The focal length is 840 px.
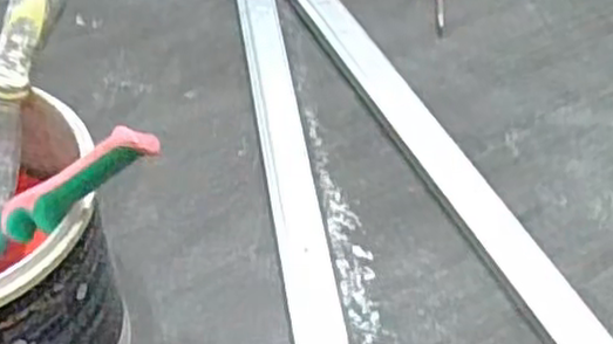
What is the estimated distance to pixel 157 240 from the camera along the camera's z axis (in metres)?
0.69

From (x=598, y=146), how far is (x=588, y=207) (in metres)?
0.08

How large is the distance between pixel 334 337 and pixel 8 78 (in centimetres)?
29.1

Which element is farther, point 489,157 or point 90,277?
point 489,157

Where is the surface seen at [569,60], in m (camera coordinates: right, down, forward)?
(0.266, -0.114, 0.861)

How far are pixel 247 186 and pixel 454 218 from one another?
6.96 inches

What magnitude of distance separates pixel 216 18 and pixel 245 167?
234 mm

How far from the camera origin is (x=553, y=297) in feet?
2.15

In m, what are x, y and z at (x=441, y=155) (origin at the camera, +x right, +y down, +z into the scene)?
(0.118, -0.015, 0.743)

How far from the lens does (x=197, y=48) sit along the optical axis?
86.4cm

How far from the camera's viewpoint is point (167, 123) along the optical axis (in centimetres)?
77.3

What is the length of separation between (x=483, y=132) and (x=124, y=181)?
1.082ft

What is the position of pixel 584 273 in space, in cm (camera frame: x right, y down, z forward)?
(22.8, 8.3, 69.6)

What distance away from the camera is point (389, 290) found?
0.67 m

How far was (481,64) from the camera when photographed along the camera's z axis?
2.782 ft

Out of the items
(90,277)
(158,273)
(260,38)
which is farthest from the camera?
(260,38)

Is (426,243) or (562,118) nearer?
(426,243)

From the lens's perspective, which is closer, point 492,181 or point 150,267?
point 150,267

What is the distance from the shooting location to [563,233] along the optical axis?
720 mm

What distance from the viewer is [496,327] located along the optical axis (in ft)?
2.13

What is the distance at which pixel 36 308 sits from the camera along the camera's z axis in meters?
0.47

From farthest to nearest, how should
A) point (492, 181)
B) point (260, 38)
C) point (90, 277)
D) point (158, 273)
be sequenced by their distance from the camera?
1. point (260, 38)
2. point (492, 181)
3. point (158, 273)
4. point (90, 277)

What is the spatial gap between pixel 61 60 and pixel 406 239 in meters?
0.38
